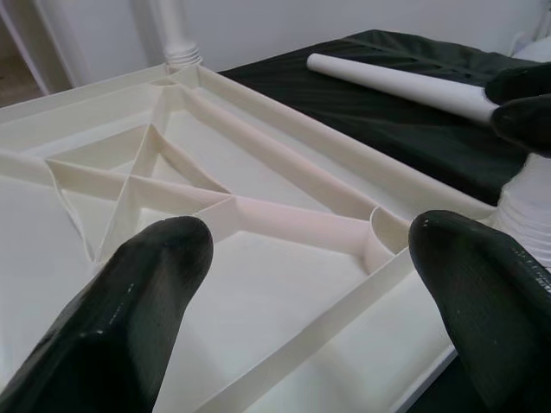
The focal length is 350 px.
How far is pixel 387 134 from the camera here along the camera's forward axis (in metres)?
0.362

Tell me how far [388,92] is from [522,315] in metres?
0.420

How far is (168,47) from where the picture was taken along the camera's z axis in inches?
18.82

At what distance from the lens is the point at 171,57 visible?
18.90 inches

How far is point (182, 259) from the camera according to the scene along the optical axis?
84 millimetres

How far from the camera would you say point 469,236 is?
0.256 feet

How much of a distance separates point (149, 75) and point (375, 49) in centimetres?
37.1

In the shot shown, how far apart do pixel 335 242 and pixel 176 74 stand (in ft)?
1.163

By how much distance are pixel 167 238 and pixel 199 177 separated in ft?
0.759

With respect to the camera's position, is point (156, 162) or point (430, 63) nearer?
point (156, 162)

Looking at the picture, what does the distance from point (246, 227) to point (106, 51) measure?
1.411 ft

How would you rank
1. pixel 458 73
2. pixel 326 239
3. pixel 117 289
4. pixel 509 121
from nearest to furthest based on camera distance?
pixel 117 289 < pixel 509 121 < pixel 326 239 < pixel 458 73

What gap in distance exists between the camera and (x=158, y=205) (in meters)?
0.279

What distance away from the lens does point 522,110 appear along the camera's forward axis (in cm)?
14.0

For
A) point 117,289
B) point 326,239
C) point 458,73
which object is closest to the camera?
point 117,289

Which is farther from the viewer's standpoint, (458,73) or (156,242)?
(458,73)

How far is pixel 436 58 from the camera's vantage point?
52.6 centimetres

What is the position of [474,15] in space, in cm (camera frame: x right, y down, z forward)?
(47.0, -45.3, 80.8)

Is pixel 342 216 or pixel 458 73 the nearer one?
pixel 342 216

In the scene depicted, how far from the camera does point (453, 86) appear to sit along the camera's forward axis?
38.0 centimetres

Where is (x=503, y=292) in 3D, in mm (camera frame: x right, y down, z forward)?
(43, 16, 65)

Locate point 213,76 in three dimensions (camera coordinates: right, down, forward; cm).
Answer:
(-8.3, -17.4, 46.7)

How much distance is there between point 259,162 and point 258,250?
0.355 ft
